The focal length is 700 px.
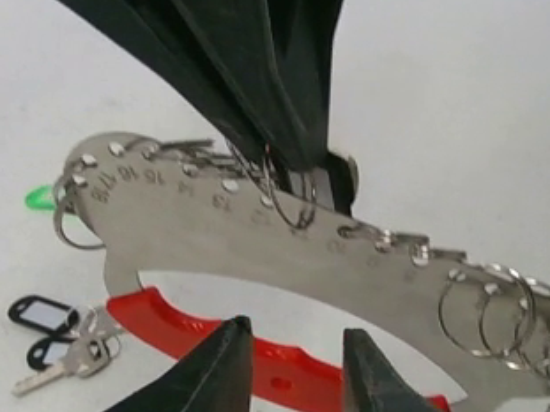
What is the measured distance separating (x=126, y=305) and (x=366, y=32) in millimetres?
432

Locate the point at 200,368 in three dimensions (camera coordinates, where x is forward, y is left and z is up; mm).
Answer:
(113, 12, -27)

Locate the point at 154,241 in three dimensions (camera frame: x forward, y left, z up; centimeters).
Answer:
(18.8, 3.2, -1.0)

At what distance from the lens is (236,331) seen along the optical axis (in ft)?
0.45

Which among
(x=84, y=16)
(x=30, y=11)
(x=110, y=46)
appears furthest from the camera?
(x=30, y=11)

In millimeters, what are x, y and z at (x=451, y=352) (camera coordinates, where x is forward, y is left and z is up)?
(179, -47, -39)

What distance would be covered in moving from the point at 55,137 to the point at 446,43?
0.31 m

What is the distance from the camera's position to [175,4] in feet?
0.37

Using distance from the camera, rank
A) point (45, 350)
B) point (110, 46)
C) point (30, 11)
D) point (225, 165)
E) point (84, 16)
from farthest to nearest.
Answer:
point (30, 11)
point (110, 46)
point (45, 350)
point (225, 165)
point (84, 16)

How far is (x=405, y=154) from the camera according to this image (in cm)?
46.5

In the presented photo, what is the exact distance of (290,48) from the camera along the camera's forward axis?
136mm

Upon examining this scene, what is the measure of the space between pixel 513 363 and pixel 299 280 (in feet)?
0.20

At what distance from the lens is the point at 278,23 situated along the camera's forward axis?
131mm

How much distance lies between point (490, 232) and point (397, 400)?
32.2cm

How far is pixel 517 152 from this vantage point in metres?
0.45

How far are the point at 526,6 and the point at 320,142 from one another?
0.49 metres

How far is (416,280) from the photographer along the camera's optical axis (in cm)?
17.2

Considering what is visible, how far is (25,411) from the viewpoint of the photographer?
0.37 m

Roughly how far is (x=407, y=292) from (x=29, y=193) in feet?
1.27

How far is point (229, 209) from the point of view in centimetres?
17.4

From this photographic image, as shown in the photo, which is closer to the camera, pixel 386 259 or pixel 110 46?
pixel 386 259

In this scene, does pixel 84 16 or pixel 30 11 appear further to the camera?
pixel 30 11

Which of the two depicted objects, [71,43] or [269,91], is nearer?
[269,91]
